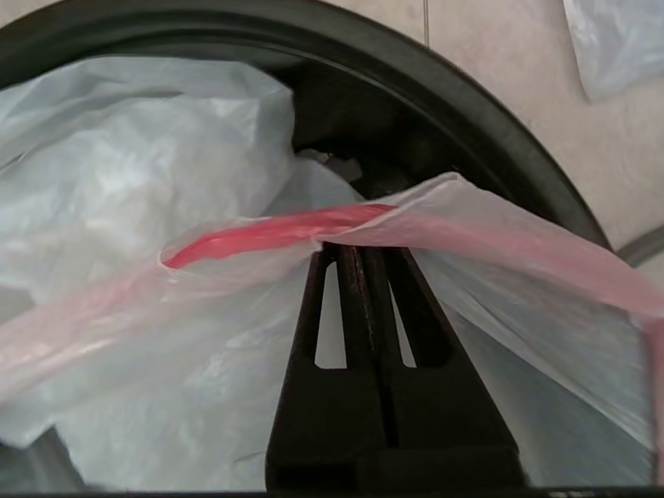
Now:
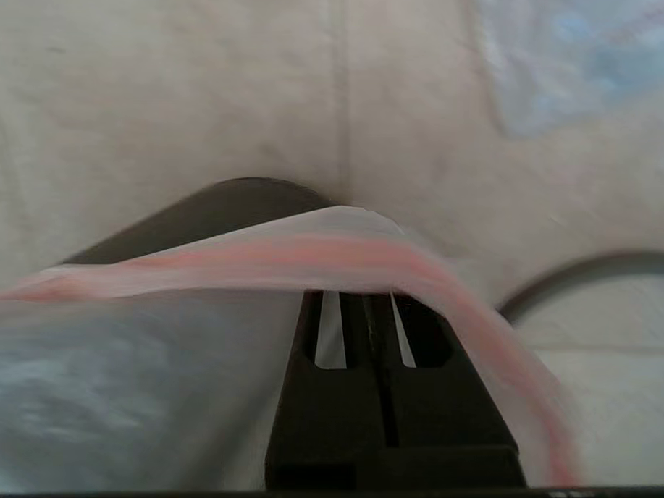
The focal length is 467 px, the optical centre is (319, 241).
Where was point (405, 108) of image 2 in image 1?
[489, 80]
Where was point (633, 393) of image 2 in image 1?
out of view
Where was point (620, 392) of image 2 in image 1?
out of view
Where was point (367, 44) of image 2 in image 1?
[453, 24]
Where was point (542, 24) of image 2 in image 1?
out of view
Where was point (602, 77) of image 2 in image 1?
out of view
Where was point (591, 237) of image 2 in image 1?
out of view
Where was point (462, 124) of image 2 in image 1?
[544, 92]
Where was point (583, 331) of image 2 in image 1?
out of view
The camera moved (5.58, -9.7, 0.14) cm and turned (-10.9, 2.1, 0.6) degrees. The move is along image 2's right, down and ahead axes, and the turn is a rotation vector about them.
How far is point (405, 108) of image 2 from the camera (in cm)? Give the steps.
Match in image 1: (489, 80)
Lens distortion: small
Corrected for the turn = (489, 80) rotated by (10.9, -2.1, -0.6) degrees = (482, -27)
Disparity in y = -27 - 108 = -135 px
Pixels from centre = -27 - 241 = -268 px
Depth = (focal length × move down - pixels from centre × move ahead) / disparity = (467 × (-9.7) - (-268) × 0.14) / (-135) = (-4529.9 - (-37.52)) / (-135) = -4492.38 / (-135) = 33.3 cm
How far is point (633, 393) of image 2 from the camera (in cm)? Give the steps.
Match in image 1: out of view, so can't triangulate
Estimated depth ≈ 37.1 cm
